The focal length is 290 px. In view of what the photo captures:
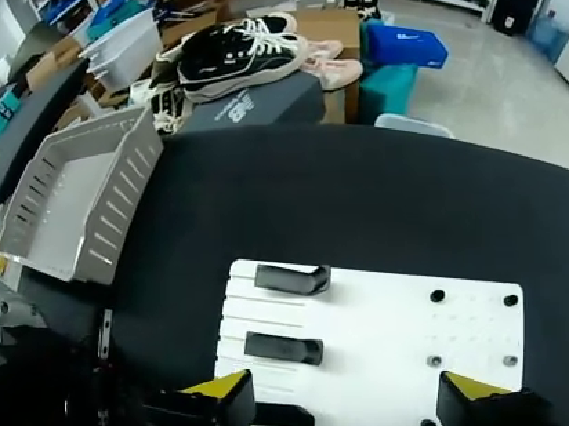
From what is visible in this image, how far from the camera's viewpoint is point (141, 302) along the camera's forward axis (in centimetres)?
30.2

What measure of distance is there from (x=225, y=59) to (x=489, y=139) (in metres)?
1.295

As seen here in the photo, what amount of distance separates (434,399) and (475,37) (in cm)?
264.4

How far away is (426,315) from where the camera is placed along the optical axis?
0.226m

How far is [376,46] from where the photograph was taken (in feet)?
3.378

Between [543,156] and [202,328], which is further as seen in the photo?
[543,156]

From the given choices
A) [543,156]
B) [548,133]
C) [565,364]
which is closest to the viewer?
[565,364]

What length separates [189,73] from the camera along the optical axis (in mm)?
569

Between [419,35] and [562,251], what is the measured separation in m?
1.211

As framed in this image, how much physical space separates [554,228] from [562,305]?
0.098 metres

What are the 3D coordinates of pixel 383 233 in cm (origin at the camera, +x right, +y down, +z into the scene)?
(9.8, 2.0, 27.9)

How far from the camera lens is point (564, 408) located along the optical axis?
0.141 metres

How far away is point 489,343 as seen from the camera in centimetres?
19.7

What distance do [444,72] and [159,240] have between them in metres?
1.844

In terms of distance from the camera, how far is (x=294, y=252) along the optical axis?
28.9 centimetres

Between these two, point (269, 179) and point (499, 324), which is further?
point (269, 179)

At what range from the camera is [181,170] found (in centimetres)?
38.2

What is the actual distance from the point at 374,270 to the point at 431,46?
1.201 metres

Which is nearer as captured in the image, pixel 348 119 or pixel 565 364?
pixel 565 364

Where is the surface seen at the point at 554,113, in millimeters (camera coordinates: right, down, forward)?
(1673, -789, 1225)

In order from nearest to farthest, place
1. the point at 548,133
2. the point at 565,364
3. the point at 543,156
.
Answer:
the point at 565,364, the point at 543,156, the point at 548,133

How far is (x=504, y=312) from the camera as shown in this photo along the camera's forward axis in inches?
8.15

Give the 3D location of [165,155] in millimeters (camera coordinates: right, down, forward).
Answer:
(-181, -91, 408)
